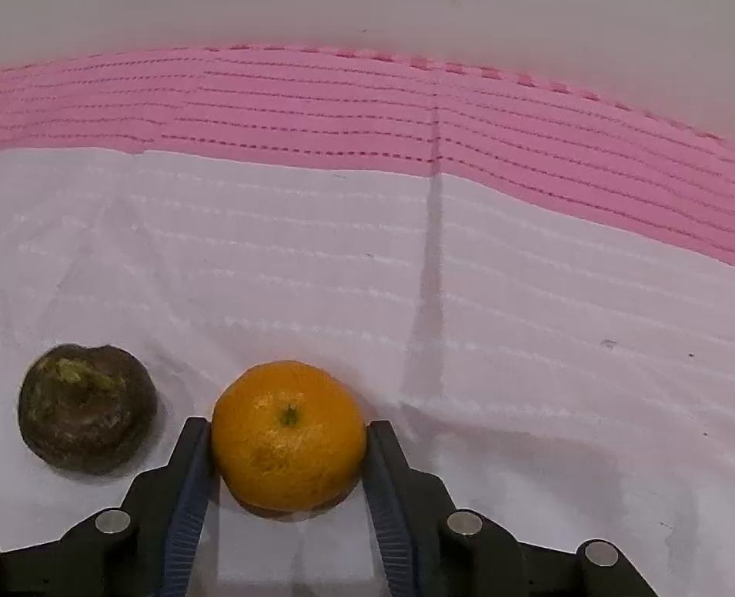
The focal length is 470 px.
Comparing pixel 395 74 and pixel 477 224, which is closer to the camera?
pixel 477 224

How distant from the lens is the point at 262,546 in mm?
111

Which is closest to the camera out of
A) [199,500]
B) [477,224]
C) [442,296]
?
[199,500]

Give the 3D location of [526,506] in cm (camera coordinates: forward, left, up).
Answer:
(12.6, -4.9, -6.0)

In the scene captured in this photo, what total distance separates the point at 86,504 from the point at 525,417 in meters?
0.137

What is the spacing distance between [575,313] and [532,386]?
45mm

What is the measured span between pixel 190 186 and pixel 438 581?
7.56 inches

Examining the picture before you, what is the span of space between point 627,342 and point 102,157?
26.6 cm

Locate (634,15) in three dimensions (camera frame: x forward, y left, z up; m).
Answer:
(0.257, -0.202, 0.199)

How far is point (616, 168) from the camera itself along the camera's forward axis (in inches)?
10.23

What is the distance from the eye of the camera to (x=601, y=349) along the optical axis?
0.170m

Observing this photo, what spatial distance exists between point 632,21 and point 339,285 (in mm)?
297

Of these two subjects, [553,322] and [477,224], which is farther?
[477,224]

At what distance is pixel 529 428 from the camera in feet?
0.466

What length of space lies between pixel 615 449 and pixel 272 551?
0.377 feet

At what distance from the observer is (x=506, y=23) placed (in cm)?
28.2

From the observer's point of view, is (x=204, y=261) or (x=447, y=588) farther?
(x=204, y=261)

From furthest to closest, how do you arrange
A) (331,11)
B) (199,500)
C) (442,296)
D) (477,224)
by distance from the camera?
(331,11) → (477,224) → (442,296) → (199,500)

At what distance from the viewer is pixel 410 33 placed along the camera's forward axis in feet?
0.969

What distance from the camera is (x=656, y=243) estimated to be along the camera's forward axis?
0.222 m

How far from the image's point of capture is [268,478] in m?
0.097

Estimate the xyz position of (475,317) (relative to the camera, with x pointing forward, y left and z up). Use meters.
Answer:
(0.170, -0.039, -0.007)

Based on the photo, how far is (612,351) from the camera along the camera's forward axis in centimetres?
17.0
